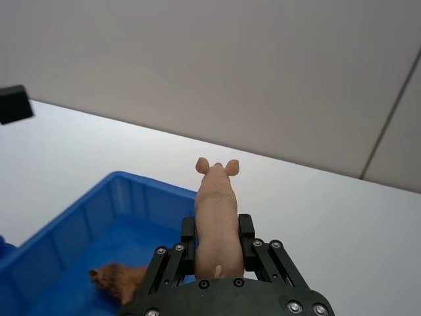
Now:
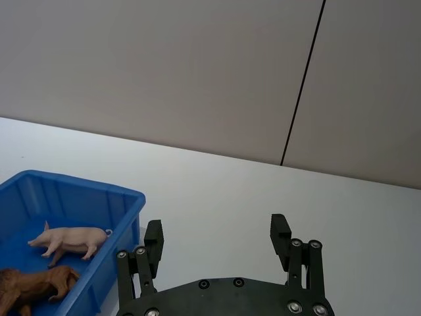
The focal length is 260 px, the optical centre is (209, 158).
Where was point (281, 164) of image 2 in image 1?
[361, 177]
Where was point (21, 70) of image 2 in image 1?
[102, 67]
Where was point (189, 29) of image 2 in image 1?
[278, 29]
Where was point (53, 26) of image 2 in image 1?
[136, 24]
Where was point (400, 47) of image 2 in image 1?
out of view
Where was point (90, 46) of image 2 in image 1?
[170, 45]
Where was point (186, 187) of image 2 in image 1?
[262, 196]
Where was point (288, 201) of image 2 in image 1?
[376, 222]
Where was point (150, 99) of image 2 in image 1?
[225, 100]
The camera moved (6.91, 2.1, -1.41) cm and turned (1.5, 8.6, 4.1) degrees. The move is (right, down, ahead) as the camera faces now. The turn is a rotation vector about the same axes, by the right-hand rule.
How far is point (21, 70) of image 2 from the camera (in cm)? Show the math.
Match in image 1: (102, 67)
Lens distortion: small
Without the rotation = (102, 67) rotated by (-1.5, -8.6, -4.1) degrees = (48, 78)
Disparity in x = 48 − 21 = 27 px
Pixels from centre = 48 − 209 = -161 px
Depth = (focal length × move right − pixels from centre × move ahead) / disparity = (260 × 6.91 − (-161) × (-1.41)) / 27 = (1796.6 − 227.01) / 27 = 1569.59 / 27 = 58.1 cm
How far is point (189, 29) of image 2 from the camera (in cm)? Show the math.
Match in image 1: (278, 29)
Lens distortion: small
Without the rotation = (278, 29) rotated by (-1.5, -8.6, -4.1) degrees = (228, 37)
Disparity in x = 228 − 189 = 39 px
Pixels from centre = 228 − 209 = 19 px
Depth = (focal length × move right − pixels from centre × move ahead) / disparity = (260 × 6.91 − 19 × (-1.41)) / 39 = (1796.6 − (-26.79)) / 39 = 1823.39 / 39 = 46.8 cm
